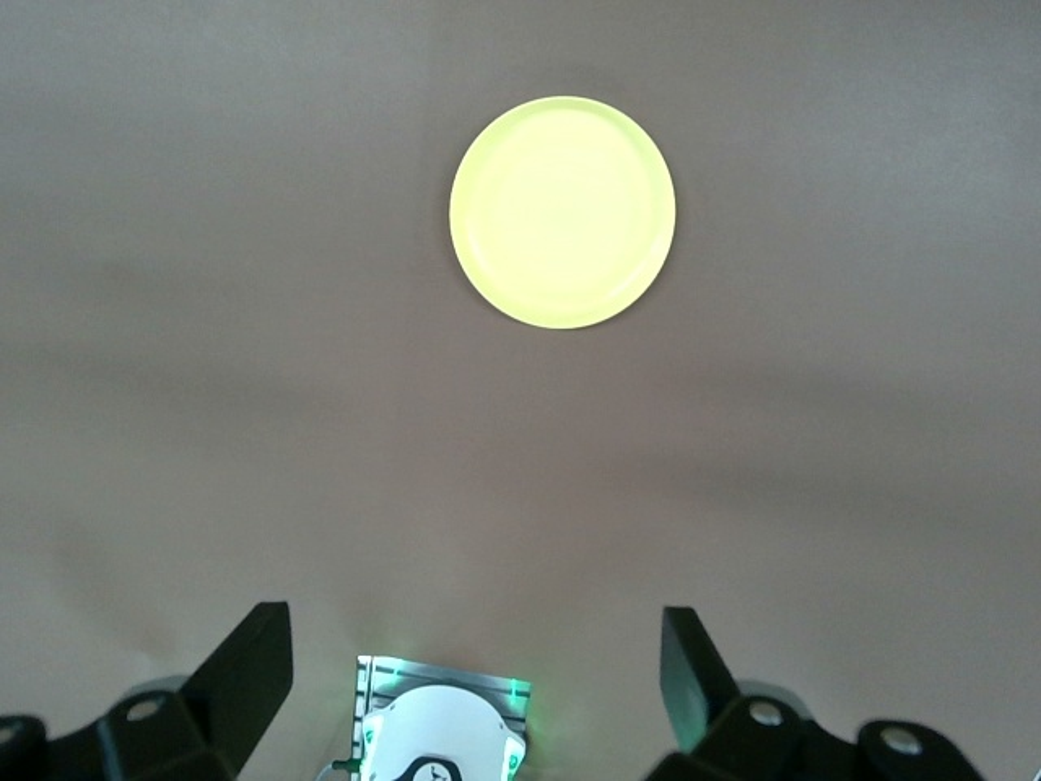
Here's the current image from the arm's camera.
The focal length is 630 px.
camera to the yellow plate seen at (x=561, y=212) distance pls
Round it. 53 cm
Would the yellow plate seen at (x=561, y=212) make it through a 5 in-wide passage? Nope
